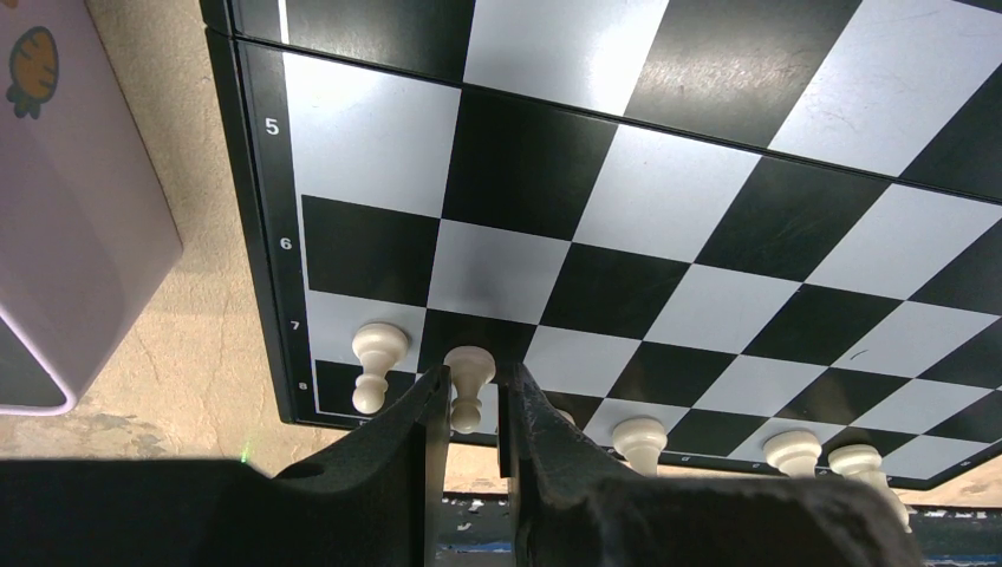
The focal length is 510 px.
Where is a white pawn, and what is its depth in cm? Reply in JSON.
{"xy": [469, 369], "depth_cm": 14.9}
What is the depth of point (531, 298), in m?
0.136
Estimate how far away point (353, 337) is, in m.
0.149
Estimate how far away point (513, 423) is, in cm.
9.8
